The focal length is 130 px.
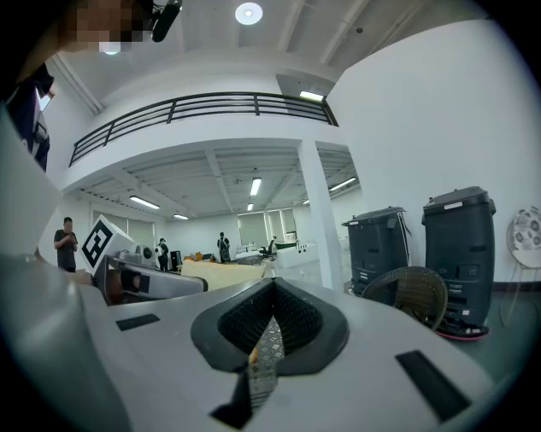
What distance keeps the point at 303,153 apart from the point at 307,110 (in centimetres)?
131.3

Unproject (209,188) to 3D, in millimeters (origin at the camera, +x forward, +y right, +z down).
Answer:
(3411, -1709, -779)

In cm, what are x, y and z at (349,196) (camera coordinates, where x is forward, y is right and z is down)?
(483.8, 326.4, -79.8)

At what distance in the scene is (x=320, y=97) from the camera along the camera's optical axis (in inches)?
100.68

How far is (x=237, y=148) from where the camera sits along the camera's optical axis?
212.8 cm

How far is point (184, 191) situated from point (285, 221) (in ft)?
12.92

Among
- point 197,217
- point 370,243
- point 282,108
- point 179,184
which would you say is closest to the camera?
point 370,243

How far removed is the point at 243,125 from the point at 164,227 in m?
6.36

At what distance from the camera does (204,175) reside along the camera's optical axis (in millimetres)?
2720

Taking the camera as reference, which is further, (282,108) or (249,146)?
(282,108)

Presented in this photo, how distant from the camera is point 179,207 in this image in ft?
14.54

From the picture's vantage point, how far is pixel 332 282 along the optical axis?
1.51 metres

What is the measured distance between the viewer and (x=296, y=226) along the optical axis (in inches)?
210.86

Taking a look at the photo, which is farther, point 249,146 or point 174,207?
point 174,207

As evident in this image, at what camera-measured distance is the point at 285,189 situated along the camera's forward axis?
4570mm

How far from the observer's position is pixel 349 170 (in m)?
3.39

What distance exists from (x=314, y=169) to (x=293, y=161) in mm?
1320

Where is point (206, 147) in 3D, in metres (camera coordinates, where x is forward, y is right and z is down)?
(1.584, -0.902, -0.963)

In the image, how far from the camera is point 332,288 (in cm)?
149.5

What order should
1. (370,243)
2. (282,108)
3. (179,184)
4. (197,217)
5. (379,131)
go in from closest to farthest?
(370,243) → (379,131) → (282,108) → (179,184) → (197,217)

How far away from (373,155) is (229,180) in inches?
124.46

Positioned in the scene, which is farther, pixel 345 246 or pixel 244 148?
pixel 345 246

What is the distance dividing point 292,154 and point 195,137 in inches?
74.63
